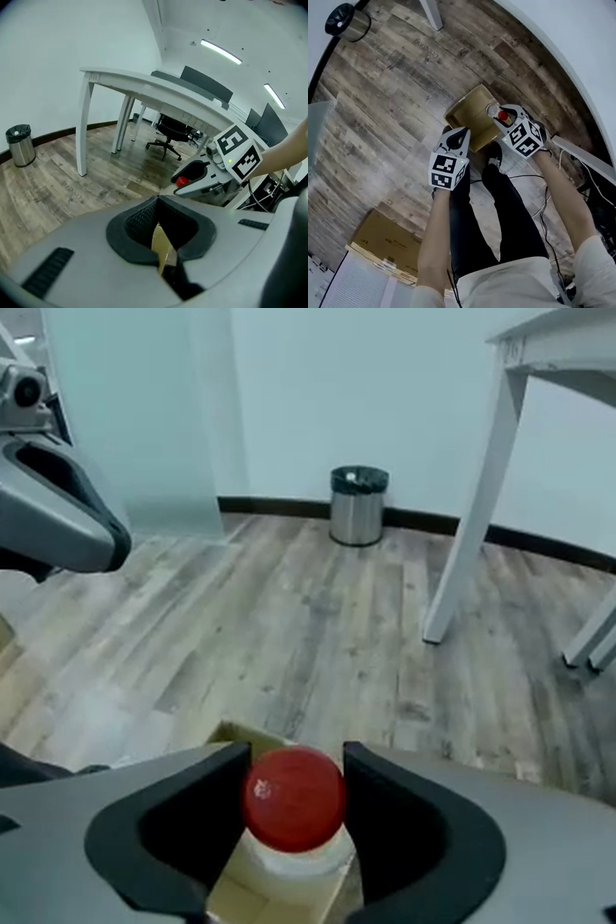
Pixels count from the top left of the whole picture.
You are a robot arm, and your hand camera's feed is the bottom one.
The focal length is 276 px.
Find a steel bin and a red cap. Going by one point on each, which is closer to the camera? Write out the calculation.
Steel bin: at (359, 507), depth ≈ 106.3 cm
Red cap: at (295, 800), depth ≈ 8.7 cm
Compare the depths: 8.7 < 106.3
Answer: red cap
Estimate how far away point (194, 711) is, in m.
0.64
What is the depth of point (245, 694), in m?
0.68
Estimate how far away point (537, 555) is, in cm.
110.7
